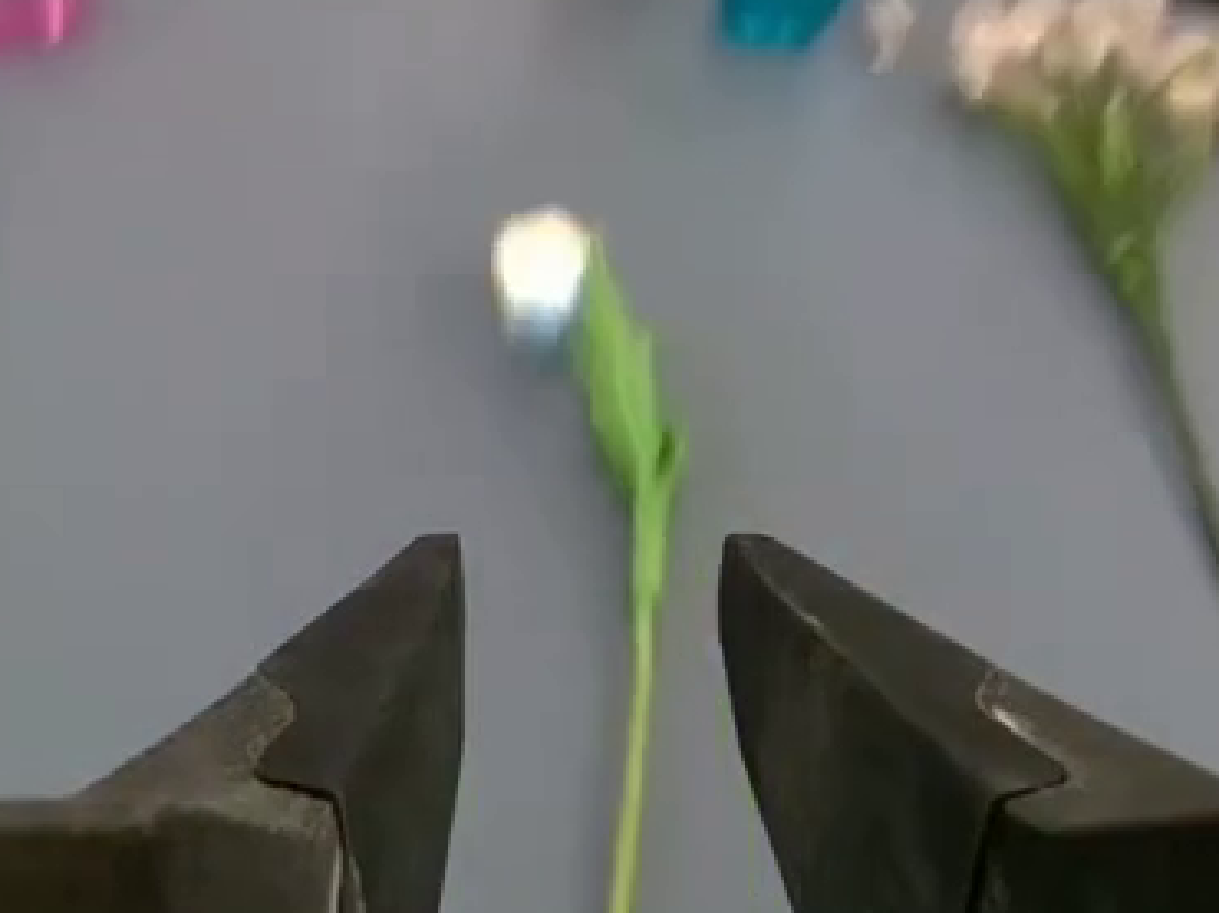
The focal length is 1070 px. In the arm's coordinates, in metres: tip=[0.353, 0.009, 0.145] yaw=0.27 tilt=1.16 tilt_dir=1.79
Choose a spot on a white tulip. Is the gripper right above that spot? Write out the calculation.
White tulip: at (545, 271)
Spot straight below the gripper: below the image
Offset right in the image ≈ 0.018 m
Offset up in the image ≈ 0.195 m
Image right, in the arm's axes = (cos(yaw), sin(yaw)) = (cos(0.27), sin(0.27)) = (0.964, 0.267)
Image up, in the arm's axes = (-sin(yaw), cos(yaw)) = (-0.267, 0.964)
Move = offset right × image right + offset up × image up = 0.018 × (0.964, 0.267) + 0.195 × (-0.267, 0.964) = (-0.035, 0.193) m
New position = tip + move = (0.353, 0.009) + (-0.035, 0.193) = (0.318, 0.202) m
Distance to move = √((-0.035)² + 0.193²) = 0.196 m
Lined up (within 0.02 m)? 0.196 ≥ 0.02, so no
